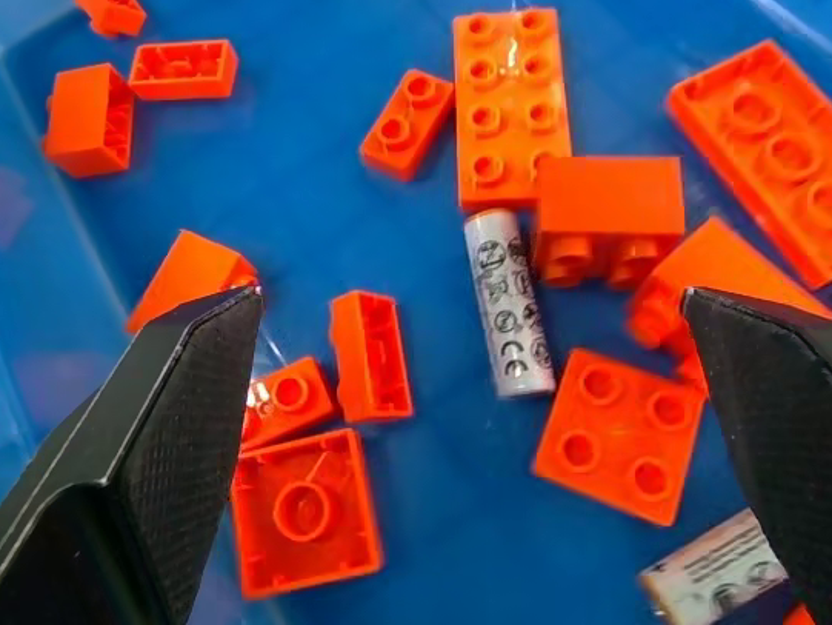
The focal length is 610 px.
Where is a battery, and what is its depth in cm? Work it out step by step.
Location: (497, 248)
Opposite edges: (488, 210), (527, 393)
Apparent size = sqrt((527 - 488)**2 + (393 - 210)**2) = 187 px
True size ~ 4.6 cm
Depth = focal length * true size / apparent size = 610 * 4.6 / 187 = 15.0 cm
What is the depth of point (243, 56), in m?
0.194
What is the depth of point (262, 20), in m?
0.198
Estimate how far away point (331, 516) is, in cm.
12.8
